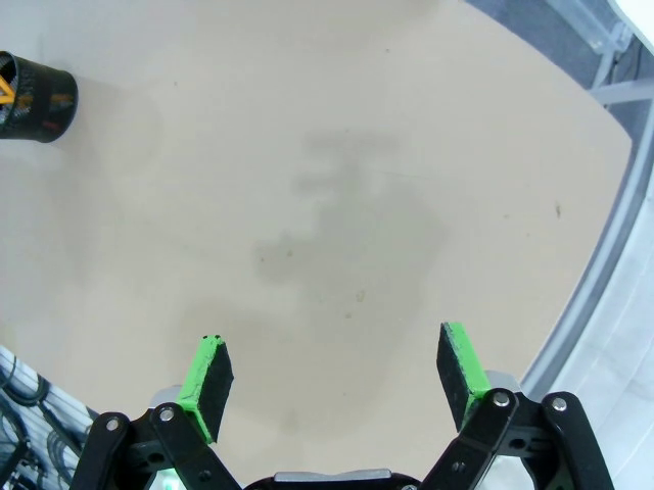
Next, the distance between the spot at pixel (198,46) and the pen holder at (31,98). Measure in cm. Answer in JSON.
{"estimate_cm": 16.4}

Along the viewing direction, how far away is the spot at pixel (42,308) in cm? Answer in JSON.
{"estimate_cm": 33.7}

how far is the spot at pixel (42,308) from the spot at pixel (79,365) in real life
Measure in cm. Answer in JSON.
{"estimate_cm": 8.0}

